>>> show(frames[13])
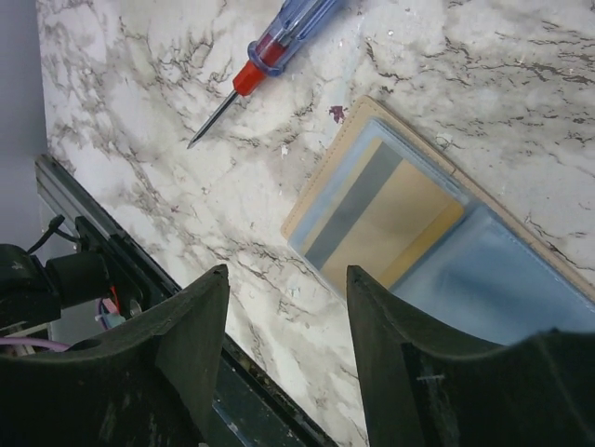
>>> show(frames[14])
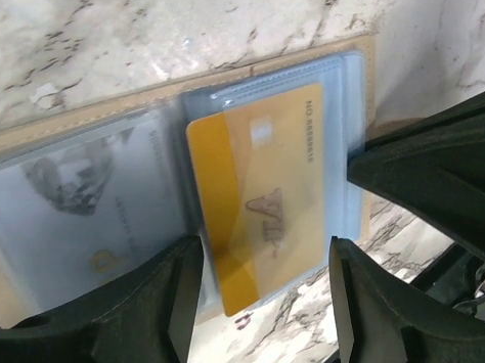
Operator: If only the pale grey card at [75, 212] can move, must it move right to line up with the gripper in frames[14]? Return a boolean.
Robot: true
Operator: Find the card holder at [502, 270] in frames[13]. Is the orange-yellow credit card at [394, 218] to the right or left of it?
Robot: left
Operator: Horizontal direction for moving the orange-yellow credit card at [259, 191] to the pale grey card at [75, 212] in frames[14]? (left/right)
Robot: left
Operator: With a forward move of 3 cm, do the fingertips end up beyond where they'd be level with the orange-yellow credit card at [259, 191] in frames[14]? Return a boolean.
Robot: true
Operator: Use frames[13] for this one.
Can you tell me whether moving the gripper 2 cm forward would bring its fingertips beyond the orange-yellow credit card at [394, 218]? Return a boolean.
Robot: false
